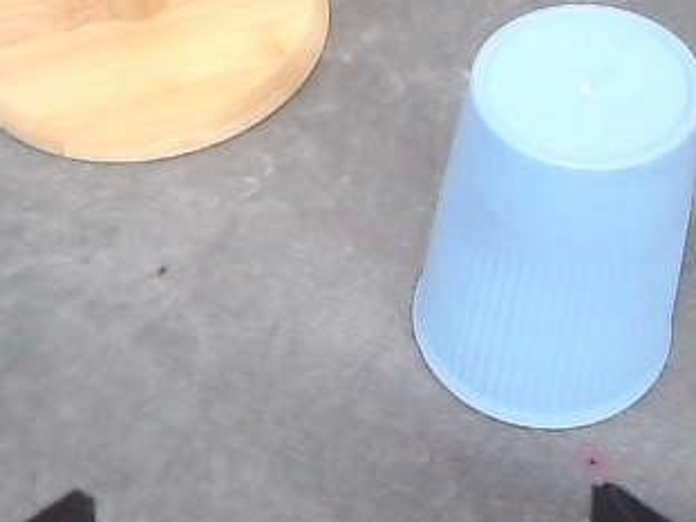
Is the matte blue ribbed cup at 542,305's width under 97 mm?
yes
Please tell me how long the matte blue ribbed cup at 542,305 is. Give it in millimetres.
124 mm
